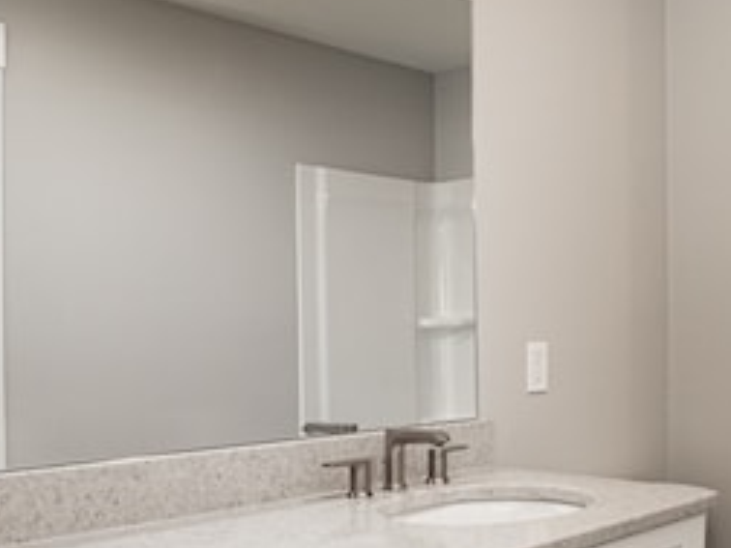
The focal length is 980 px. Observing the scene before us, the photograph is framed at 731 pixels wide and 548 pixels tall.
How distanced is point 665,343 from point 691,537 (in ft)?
3.41

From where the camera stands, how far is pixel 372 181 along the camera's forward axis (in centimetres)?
202

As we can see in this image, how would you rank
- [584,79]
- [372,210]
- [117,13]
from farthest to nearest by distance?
1. [584,79]
2. [372,210]
3. [117,13]

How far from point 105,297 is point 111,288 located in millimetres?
17

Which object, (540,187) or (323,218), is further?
(540,187)

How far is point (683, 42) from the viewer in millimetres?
2707

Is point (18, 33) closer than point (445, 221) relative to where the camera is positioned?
Yes

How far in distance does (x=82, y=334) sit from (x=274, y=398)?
0.36m

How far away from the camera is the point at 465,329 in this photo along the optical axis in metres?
2.13

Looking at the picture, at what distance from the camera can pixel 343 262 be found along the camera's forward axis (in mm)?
1953

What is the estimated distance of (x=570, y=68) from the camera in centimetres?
244

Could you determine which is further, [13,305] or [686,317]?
[686,317]

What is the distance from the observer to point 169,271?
5.50ft

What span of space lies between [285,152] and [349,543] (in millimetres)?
771

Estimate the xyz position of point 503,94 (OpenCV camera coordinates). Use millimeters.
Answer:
(319, -400, 2264)

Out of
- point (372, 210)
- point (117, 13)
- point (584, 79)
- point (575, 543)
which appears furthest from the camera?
point (584, 79)

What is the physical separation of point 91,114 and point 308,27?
1.64 ft

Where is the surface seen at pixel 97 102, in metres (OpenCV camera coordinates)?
(-0.39, -0.25, 1.62)

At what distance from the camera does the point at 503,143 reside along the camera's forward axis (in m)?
2.25

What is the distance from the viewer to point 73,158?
5.18 feet

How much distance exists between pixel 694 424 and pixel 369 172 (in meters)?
1.22

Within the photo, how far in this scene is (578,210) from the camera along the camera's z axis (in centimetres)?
243

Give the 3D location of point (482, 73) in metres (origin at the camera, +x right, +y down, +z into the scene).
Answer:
(0.27, -0.43, 2.22)
